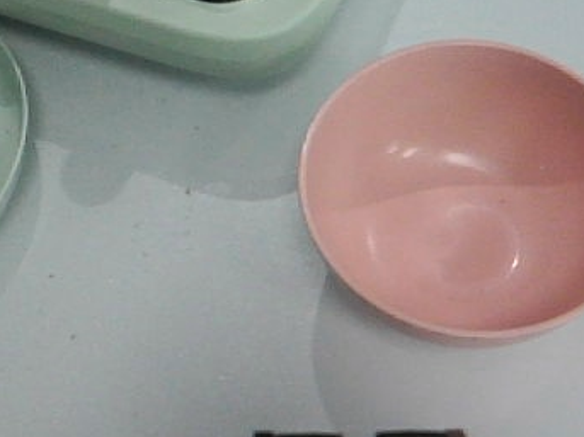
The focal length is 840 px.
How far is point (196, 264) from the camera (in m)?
0.371
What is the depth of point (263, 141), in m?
0.400
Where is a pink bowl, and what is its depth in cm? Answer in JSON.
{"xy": [475, 186], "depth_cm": 37.1}
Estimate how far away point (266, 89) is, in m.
0.413
